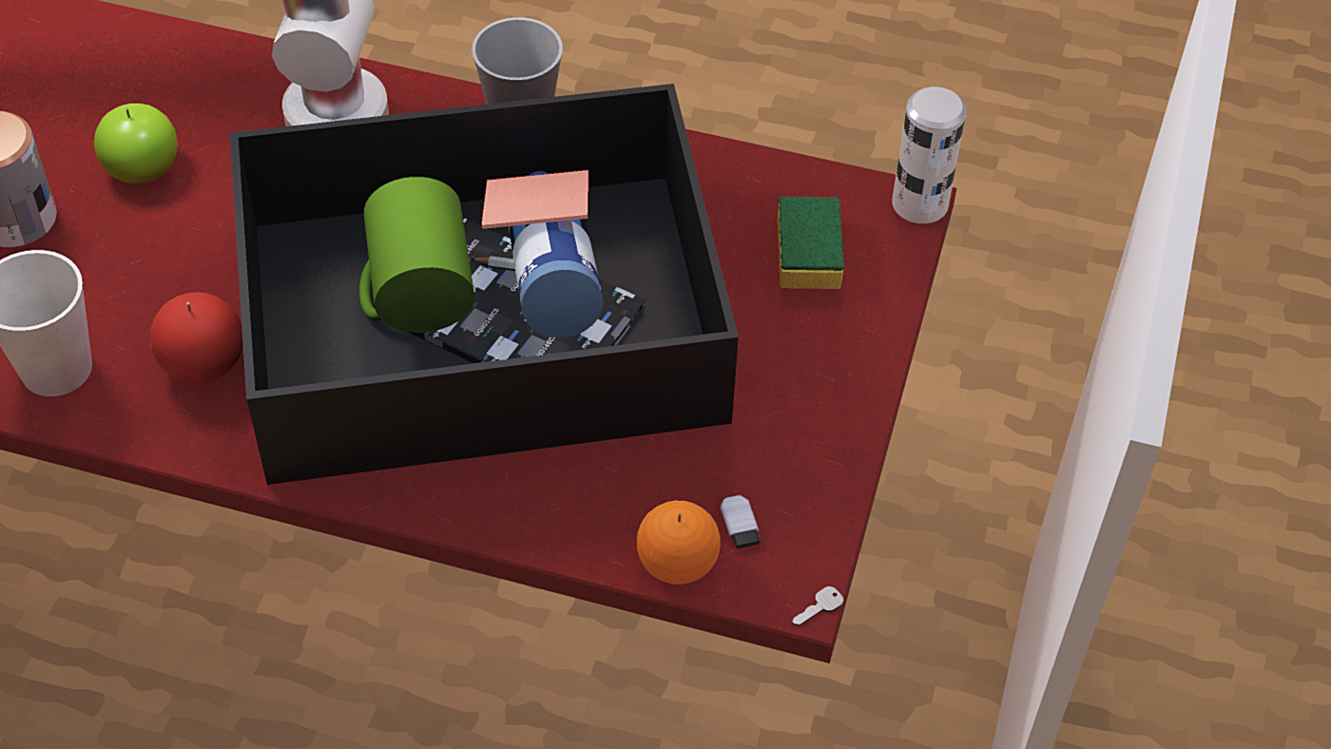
Which one is less deep in the scene, the sponge @ column 810, row 242 or the point at column 871, row 523? Return JSON. Answer: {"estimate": "sponge @ column 810, row 242"}
What's the distance to the bottle @ column 556, row 276 from the camera position in metres? No need to be exact. Return JSON. Answer: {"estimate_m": 1.7}
Which has the larger distance to the camera, the point at column 324, row 720 or the point at column 410, row 228? Return JSON. Answer: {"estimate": "point at column 324, row 720"}
how far apart the bottle @ column 556, row 276 and the sponge @ column 810, row 242
Use metres. No need to be exact. Return JSON. Answer: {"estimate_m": 0.3}
